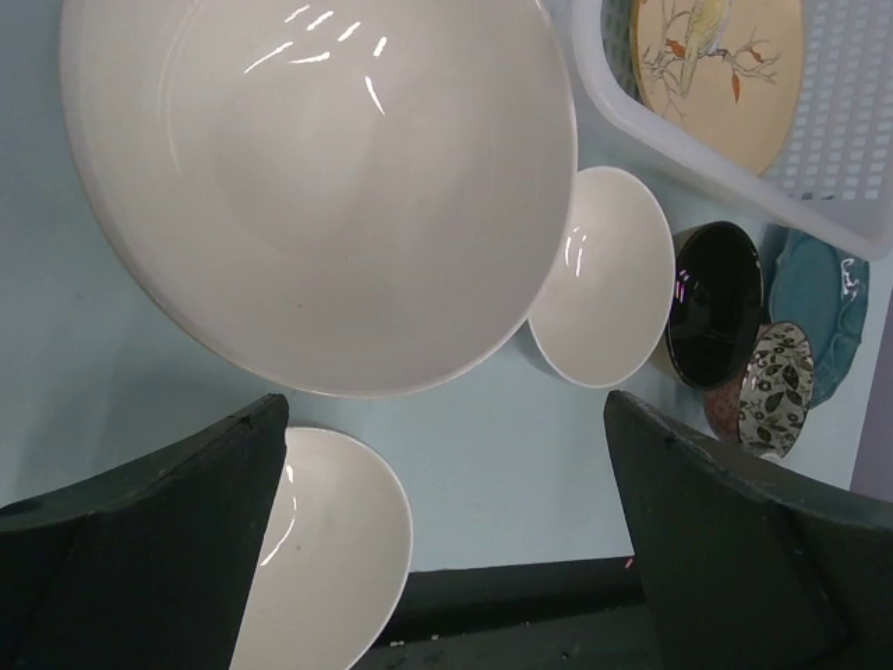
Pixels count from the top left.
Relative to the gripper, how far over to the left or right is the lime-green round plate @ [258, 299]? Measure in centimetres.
no lime-green round plate in this image

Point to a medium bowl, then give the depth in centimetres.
[602, 279], 34.4 cm

